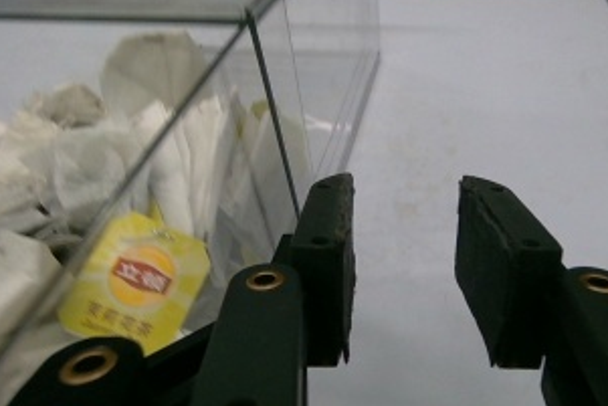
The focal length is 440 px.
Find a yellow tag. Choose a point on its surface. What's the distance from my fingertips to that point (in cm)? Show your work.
Where the fingertips would meet: at (405, 223), depth: about 11.2 cm
Yellow tag: at (146, 267), depth: about 11.4 cm
Ahead = object depth - fingertip depth = 11.4 - 11.2 = 0.2 cm
Right of the fingertips: about -6.7 cm
Down from the fingertips: about 1.2 cm
Distance = sqrt(ahead^2 + right^2 + down^2) = sqrt(0.2^2 + (-6.7)^2 + 1.2^2) = 6.8 cm
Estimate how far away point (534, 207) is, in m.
0.210
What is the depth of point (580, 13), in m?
0.350
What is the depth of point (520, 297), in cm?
7.4
